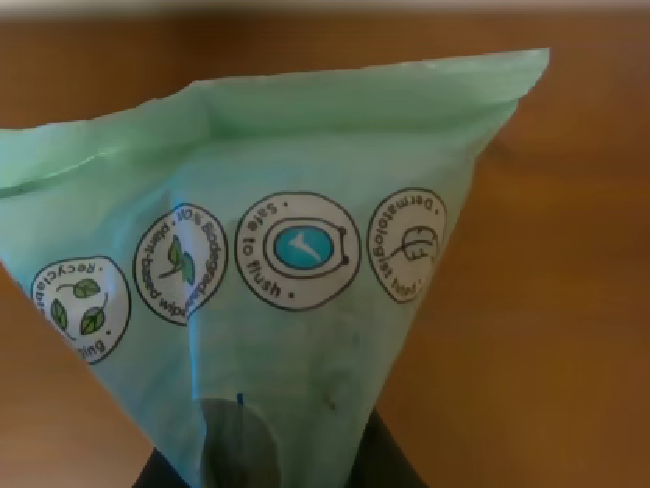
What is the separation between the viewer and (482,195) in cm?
28.3

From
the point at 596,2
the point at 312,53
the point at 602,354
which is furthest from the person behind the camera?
the point at 596,2

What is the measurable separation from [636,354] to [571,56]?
0.568 feet

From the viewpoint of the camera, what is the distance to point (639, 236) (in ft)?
1.034

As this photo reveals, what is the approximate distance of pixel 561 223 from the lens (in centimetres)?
29.8

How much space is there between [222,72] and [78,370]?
152mm

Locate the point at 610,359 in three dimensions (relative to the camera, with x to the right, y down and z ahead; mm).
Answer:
(153, 62, 296)

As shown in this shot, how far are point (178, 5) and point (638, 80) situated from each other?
0.904 ft

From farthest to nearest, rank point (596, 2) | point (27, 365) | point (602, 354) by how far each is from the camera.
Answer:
point (596, 2) > point (602, 354) > point (27, 365)

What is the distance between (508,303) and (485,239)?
35mm

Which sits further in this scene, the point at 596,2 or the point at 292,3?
the point at 596,2

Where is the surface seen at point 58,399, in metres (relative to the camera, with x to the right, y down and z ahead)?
(-0.111, 0.065, 0.197)

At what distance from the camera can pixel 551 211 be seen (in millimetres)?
297

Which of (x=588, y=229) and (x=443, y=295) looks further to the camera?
(x=588, y=229)

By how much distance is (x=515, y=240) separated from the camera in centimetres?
28.6

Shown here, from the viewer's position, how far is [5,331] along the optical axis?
0.634 ft

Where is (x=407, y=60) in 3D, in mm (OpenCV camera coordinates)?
(43, -99, 278)

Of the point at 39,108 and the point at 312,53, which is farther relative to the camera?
the point at 312,53

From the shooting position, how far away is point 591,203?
307 millimetres

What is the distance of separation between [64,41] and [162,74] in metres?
0.046

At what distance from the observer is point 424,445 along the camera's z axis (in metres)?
0.253

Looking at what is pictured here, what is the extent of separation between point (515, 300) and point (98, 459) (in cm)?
21.7

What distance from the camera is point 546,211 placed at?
29.5 centimetres
